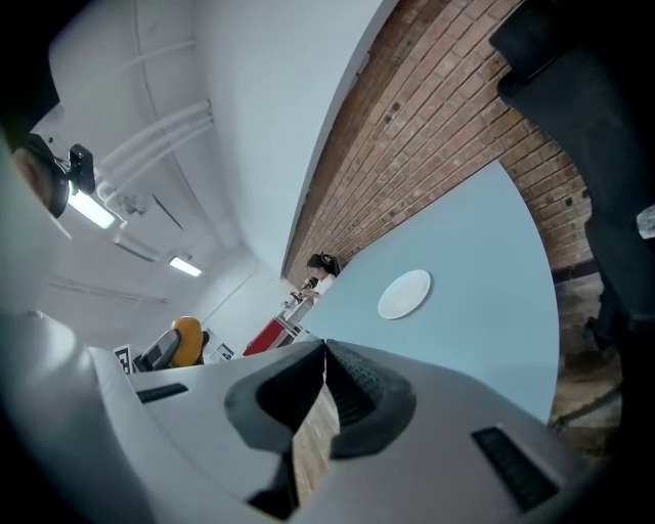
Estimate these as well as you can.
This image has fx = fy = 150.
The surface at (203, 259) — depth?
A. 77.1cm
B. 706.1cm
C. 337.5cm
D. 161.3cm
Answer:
C
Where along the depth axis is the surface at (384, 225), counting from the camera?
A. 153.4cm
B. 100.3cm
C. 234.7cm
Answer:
B
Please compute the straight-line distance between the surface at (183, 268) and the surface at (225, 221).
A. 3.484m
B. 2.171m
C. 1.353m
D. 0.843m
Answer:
C
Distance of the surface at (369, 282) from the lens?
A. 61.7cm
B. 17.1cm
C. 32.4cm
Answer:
A
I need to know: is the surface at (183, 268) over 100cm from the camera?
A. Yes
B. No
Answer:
A
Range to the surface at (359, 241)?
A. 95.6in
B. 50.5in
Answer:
B
